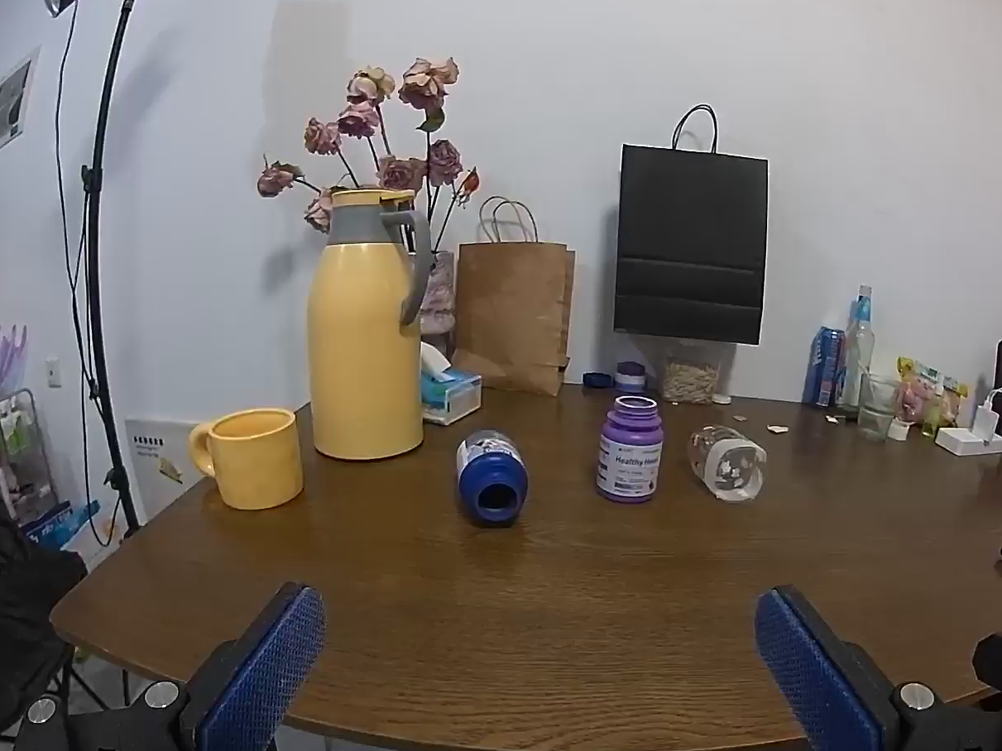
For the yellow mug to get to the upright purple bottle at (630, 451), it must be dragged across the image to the right.
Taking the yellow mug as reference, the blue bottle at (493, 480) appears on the right side in the photo.
